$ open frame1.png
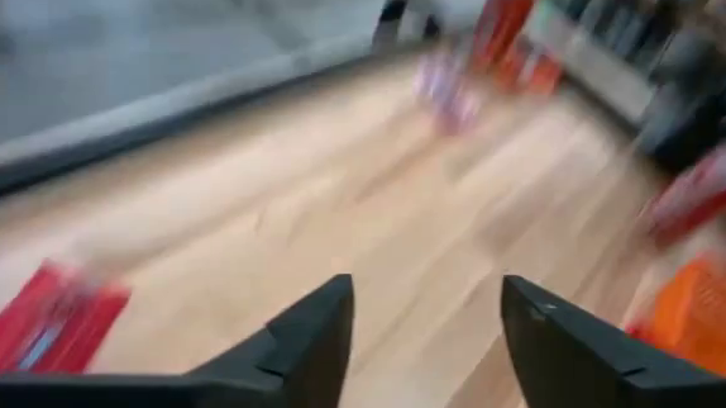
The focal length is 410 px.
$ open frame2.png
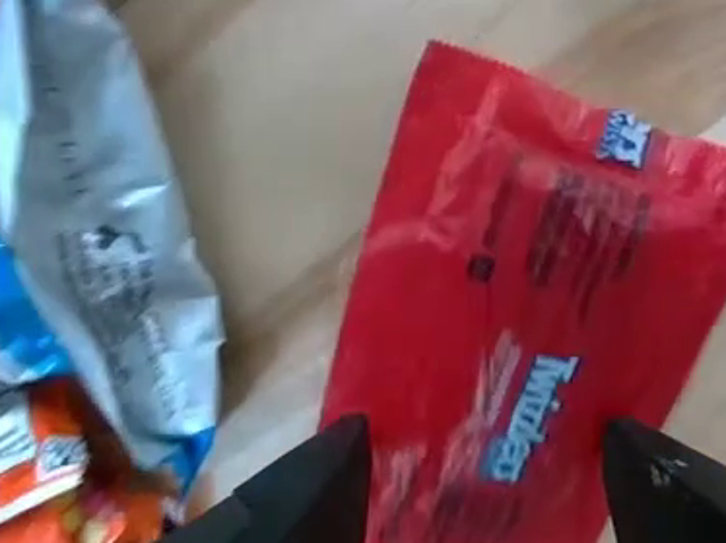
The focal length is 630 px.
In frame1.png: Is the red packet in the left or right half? Left
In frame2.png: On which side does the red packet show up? Right
